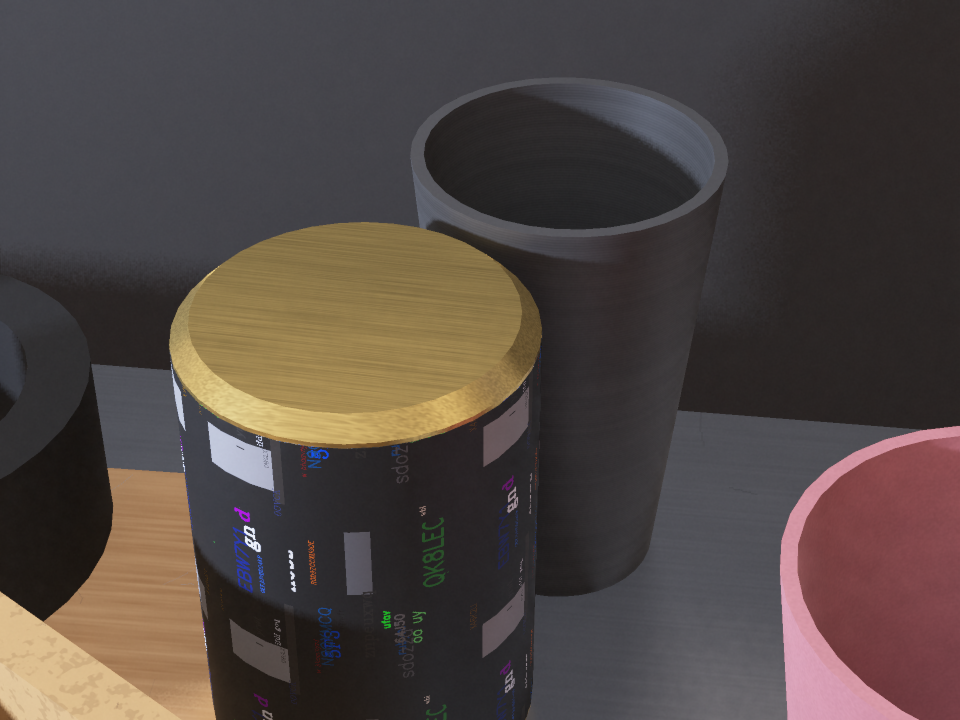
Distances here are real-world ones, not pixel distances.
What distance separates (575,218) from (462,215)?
0.071 metres

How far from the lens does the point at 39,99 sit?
773 millimetres

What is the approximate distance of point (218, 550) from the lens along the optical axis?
0.366m

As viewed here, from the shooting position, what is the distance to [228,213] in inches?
31.29

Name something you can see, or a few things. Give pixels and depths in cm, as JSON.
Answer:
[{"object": "can", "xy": [362, 476], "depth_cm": 33.8}]

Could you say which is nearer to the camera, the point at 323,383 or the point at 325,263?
the point at 323,383

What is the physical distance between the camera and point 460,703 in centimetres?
38.3

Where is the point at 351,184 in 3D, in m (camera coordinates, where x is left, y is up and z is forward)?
(0.055, 0.075, 0.778)

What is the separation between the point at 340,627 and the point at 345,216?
44.3 cm

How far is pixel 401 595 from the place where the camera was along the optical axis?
1.173ft

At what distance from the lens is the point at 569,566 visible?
1.463ft

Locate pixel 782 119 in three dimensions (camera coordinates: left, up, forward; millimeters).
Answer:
(-122, 97, 734)

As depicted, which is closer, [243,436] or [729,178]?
[243,436]

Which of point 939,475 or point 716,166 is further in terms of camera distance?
point 716,166

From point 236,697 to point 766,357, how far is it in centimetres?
45.6

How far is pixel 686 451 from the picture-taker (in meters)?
0.500

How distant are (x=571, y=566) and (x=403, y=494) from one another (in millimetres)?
113

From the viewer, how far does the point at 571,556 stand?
444mm
